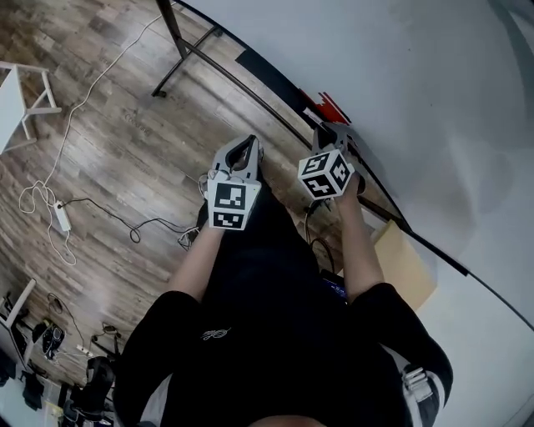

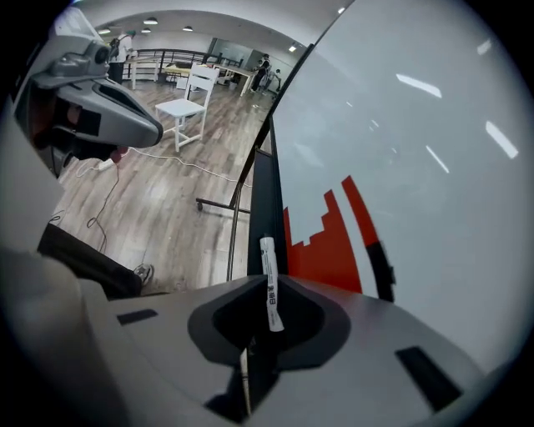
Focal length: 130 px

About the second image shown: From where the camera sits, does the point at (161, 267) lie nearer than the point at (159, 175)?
yep
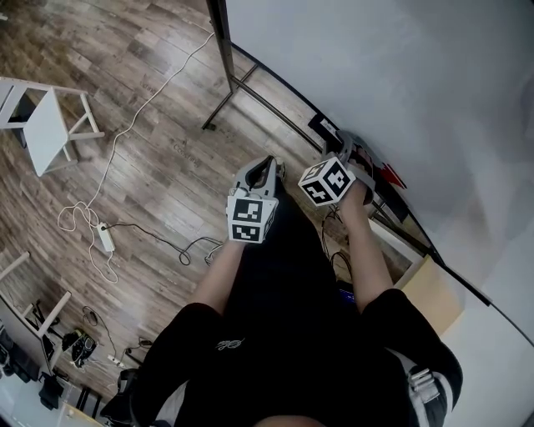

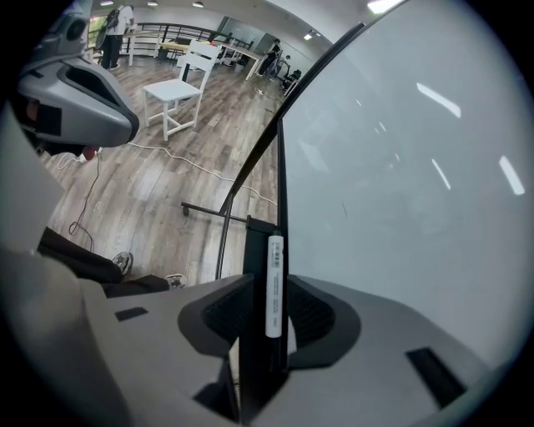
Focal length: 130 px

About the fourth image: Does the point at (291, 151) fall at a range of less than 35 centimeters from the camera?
yep
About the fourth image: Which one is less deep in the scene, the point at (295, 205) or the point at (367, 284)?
the point at (367, 284)
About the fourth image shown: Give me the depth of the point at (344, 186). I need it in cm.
9.6 centimeters
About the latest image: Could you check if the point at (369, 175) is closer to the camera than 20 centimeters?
yep
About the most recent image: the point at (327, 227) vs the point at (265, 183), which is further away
the point at (265, 183)
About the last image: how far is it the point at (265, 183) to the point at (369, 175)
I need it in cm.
135.4 centimeters
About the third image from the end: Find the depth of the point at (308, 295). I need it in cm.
7.2 centimeters
